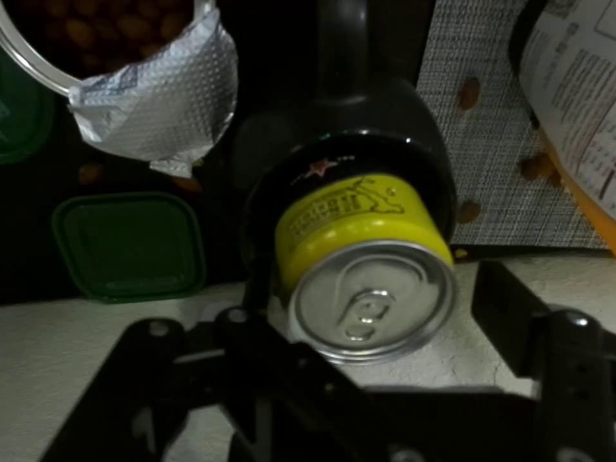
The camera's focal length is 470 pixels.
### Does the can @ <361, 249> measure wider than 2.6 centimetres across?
Yes

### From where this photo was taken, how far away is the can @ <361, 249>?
13.4 centimetres

